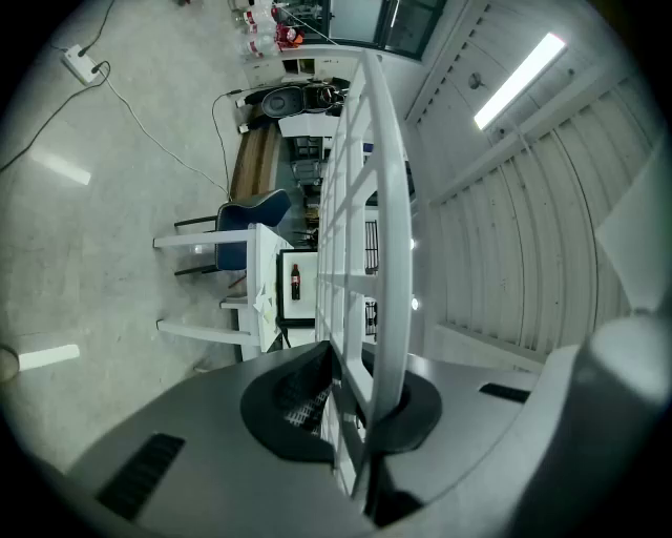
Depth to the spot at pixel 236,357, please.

1514 millimetres

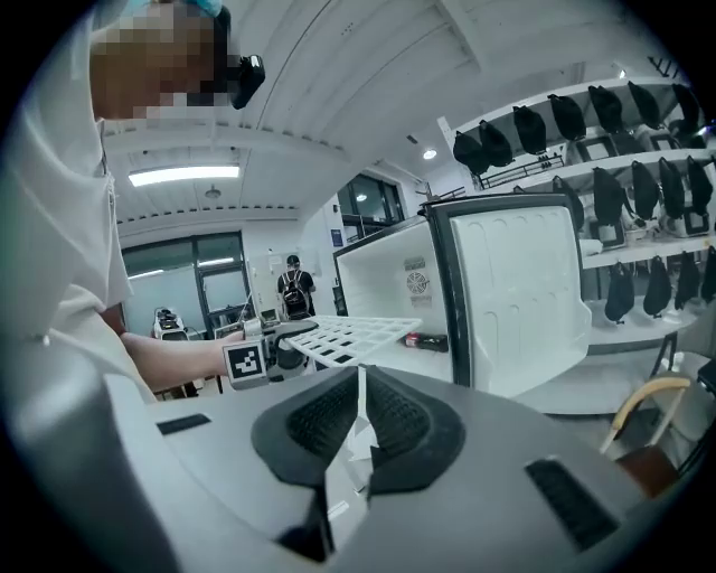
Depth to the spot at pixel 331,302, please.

3514 millimetres

